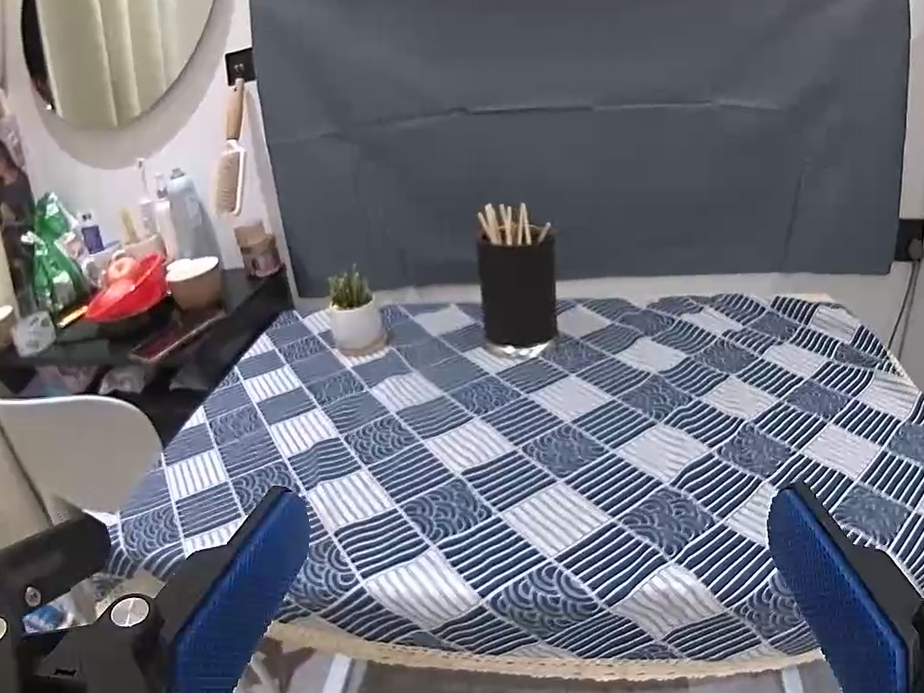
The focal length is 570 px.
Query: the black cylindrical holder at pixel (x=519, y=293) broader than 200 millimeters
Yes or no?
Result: No
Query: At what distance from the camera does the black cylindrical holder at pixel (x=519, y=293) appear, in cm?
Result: 76.2 centimeters
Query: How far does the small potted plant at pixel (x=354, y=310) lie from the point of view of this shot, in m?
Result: 0.794 meters
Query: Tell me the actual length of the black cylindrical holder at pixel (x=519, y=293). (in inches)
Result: 5.7 inches
